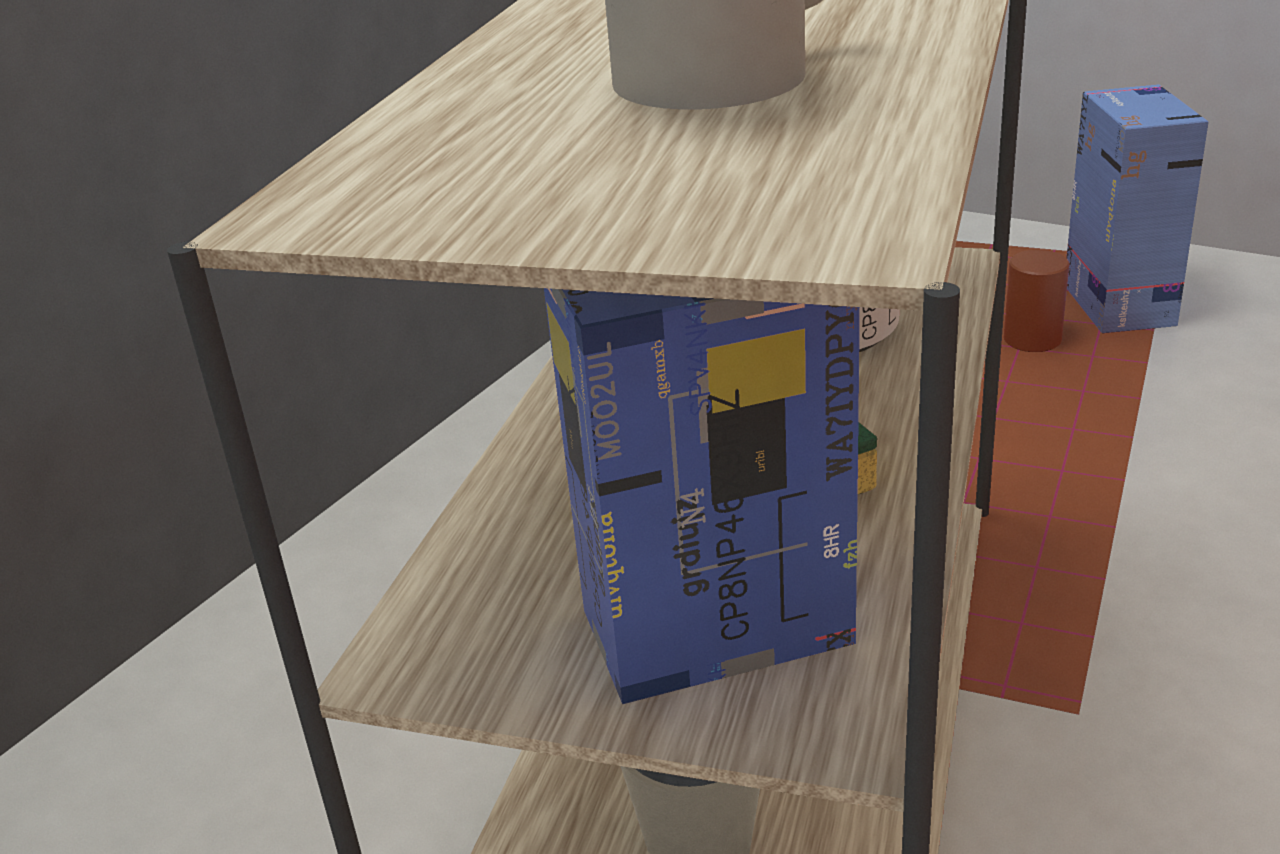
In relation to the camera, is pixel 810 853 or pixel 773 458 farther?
pixel 810 853

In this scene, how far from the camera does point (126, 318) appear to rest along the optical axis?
1094 millimetres

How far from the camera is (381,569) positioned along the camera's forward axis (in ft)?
2.978

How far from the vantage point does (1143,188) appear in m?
1.045

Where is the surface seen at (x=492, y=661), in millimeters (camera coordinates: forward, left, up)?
(522, 58, -92)

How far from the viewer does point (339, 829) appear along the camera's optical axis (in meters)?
0.540

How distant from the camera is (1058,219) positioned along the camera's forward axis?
1504mm

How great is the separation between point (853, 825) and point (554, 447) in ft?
0.809

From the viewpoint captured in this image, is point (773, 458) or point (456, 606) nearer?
point (773, 458)

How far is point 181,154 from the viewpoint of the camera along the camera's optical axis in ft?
3.623

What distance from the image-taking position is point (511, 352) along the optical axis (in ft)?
5.151

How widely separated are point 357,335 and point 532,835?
2.457 ft

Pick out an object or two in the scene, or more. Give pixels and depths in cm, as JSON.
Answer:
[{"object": "box", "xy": [1133, 206], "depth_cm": 105.3}]

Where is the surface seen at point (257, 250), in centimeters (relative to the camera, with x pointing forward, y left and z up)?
(40.5, 11.6, 5.4)

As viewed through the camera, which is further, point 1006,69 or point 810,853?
point 1006,69

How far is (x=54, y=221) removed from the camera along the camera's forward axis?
1017 millimetres

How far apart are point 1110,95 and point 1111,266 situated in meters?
0.140

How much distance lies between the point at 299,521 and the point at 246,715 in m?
0.545
